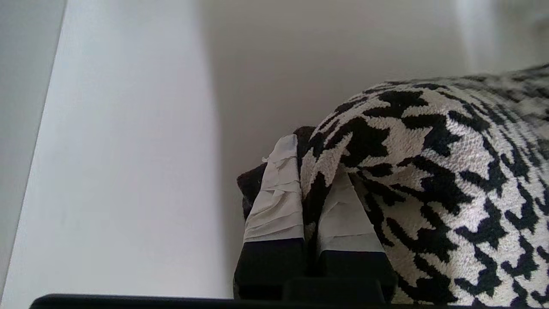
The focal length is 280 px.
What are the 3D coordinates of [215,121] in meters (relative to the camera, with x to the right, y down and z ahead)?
(-0.048, -0.030, 0.224)

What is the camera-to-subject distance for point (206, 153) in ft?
0.727

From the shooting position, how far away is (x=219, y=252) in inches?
8.72

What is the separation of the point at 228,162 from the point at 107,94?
0.382 ft

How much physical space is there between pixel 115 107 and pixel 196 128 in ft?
0.229

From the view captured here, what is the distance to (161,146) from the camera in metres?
0.210

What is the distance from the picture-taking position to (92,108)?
0.232 metres

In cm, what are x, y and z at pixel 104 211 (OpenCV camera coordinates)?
(-12.5, 3.9, 20.3)

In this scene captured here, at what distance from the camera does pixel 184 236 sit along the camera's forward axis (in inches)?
8.33

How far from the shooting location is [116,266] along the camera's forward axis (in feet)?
0.627

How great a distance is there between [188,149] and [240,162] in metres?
0.042

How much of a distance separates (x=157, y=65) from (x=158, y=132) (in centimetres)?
5.4

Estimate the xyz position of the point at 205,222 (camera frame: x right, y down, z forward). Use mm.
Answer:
(-55, 50, 218)

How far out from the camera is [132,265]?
19.5cm

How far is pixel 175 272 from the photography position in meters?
0.208

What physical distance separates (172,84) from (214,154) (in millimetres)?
63

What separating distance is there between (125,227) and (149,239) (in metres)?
0.019

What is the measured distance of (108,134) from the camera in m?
0.221
